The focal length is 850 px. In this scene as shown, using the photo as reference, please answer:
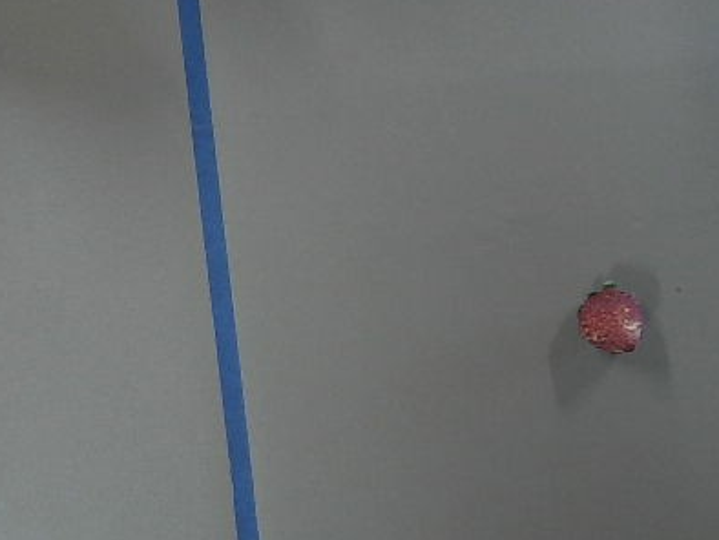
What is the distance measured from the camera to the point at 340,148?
16.03 inches

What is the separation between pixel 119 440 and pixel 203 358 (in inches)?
2.11

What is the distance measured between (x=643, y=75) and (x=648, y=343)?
0.13m

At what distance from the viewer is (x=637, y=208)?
0.41m

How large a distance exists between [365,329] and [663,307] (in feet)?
0.49

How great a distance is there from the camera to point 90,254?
40.7cm

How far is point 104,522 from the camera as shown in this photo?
1.346 feet

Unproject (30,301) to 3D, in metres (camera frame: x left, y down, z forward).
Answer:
(0.150, 0.015, 0.407)

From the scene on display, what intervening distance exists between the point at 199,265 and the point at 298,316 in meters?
0.05

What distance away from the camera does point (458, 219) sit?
16.09 inches

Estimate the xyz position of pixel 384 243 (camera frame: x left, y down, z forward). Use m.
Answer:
(-0.012, -0.013, 0.409)

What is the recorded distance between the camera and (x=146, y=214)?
0.41 metres

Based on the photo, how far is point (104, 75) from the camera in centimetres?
40.5

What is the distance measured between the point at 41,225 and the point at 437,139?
0.615 feet

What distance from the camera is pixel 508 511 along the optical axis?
41.2 cm

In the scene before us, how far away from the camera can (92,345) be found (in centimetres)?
40.8

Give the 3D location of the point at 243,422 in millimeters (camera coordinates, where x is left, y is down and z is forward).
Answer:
(54, 72, 410)

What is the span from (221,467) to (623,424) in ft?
0.64
